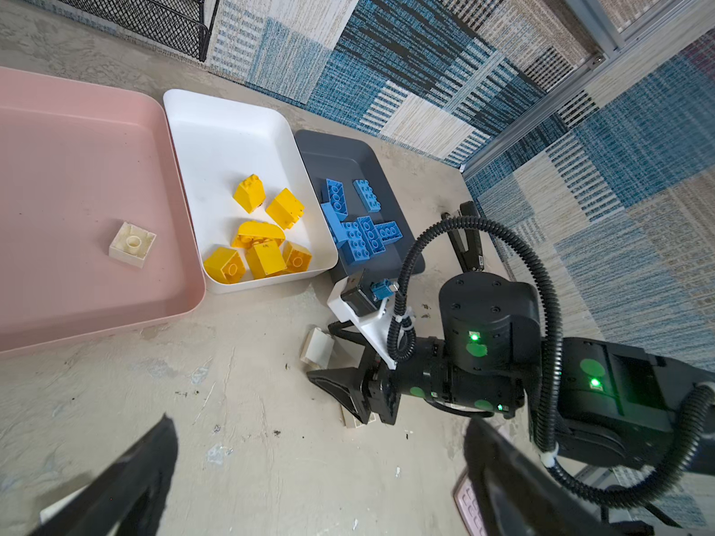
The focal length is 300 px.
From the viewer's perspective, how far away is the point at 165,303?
29.2 centimetres

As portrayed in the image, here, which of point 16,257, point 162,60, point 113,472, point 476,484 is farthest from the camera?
point 162,60

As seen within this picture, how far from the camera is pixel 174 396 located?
0.27 metres

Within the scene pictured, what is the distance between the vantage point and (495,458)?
0.09 m

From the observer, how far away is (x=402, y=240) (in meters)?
0.56

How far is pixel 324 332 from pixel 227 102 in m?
0.34

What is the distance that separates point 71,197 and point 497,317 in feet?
1.35

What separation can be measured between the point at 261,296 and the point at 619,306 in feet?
2.47

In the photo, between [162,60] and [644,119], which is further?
[644,119]

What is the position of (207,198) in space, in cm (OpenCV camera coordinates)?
(-20.0, -8.7, 37.1)

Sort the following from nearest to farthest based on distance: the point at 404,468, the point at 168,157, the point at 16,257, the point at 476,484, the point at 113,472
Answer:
the point at 113,472
the point at 476,484
the point at 16,257
the point at 168,157
the point at 404,468

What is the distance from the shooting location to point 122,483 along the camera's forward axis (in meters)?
0.06

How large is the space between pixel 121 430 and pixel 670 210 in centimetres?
93.2

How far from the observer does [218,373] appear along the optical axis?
301mm

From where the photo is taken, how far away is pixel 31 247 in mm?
239

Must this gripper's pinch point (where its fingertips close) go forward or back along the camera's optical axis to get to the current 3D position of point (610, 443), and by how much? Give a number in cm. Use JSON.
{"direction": "forward", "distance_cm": 13.9}

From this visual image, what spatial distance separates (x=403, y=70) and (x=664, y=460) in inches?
25.58

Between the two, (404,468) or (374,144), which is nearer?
(404,468)

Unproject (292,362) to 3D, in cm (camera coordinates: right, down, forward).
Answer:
(-8.1, 10.6, 35.8)

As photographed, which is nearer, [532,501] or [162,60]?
[532,501]

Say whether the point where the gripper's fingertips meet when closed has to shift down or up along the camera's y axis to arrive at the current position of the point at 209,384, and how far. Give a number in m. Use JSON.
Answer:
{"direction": "down", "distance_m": 0.063}

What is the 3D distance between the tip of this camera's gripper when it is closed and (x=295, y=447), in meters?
0.27

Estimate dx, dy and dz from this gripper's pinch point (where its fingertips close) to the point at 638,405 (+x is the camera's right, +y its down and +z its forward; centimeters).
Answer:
(19.7, 3.7, 13.2)

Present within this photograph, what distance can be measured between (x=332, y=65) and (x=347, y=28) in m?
0.07

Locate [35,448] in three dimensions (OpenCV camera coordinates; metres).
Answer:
(-0.243, 0.129, 0.201)

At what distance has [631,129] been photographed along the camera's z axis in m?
0.70

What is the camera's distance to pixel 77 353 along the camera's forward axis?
0.772 feet
